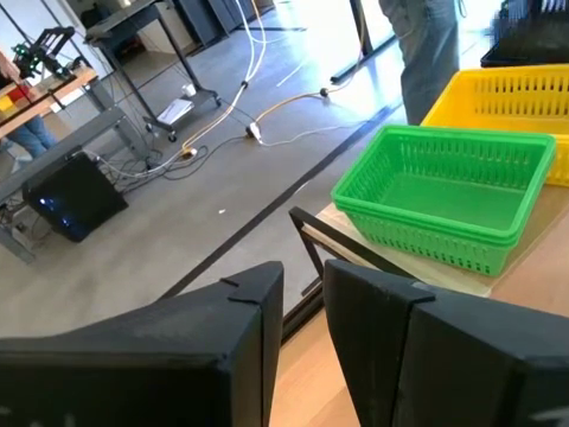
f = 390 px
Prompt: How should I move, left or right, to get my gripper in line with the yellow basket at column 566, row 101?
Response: right

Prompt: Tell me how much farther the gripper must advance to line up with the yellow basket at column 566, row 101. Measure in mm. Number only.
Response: 301

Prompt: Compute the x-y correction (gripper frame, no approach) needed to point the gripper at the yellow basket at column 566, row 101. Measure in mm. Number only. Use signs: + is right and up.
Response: 290, 34

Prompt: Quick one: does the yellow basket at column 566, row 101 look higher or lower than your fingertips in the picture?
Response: higher

